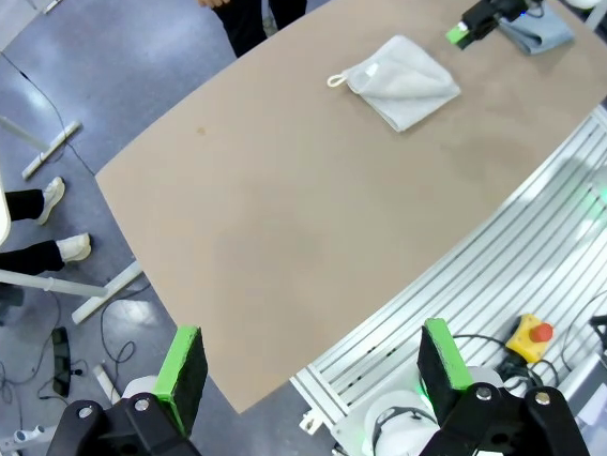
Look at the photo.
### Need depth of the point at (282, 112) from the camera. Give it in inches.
Estimated at 29.8 in.

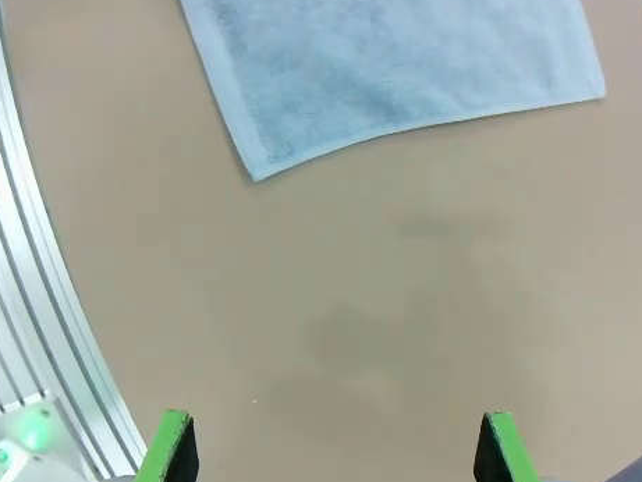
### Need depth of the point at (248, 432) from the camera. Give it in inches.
Estimated at 14.9 in.

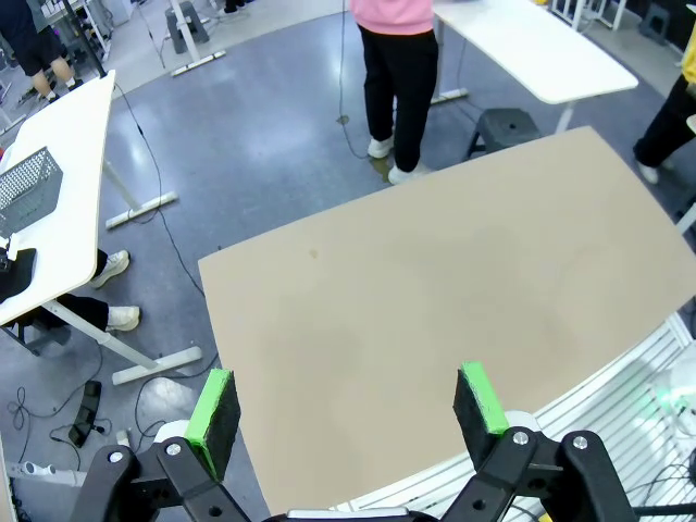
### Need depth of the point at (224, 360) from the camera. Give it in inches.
Estimated at 29.8 in.

